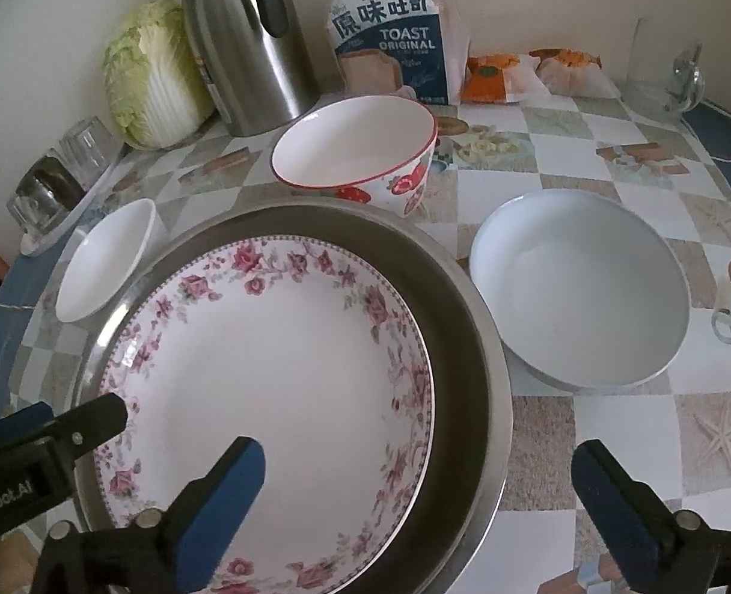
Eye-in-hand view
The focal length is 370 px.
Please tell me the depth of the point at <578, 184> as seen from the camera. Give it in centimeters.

25.2cm, roughly.

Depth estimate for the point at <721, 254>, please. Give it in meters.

Maybe 0.188m.

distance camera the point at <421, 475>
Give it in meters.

I'd say 0.117m.

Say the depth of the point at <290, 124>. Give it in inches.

I'd estimate 15.6in.

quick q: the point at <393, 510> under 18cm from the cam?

Yes

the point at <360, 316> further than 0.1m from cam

Yes

